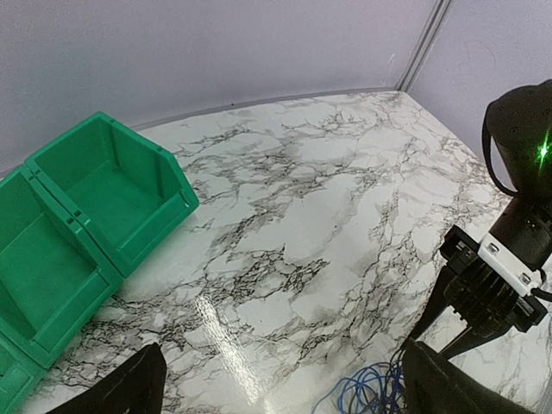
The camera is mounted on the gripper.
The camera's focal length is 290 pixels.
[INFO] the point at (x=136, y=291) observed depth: 27.0 centimeters
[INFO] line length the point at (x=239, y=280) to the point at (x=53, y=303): 21.0 centimeters
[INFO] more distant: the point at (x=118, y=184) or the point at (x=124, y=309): The point at (x=118, y=184)
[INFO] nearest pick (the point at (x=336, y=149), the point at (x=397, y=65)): The point at (x=336, y=149)
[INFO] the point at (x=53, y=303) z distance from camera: 23.2 centimeters
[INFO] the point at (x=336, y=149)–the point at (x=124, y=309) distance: 39.6 centimeters
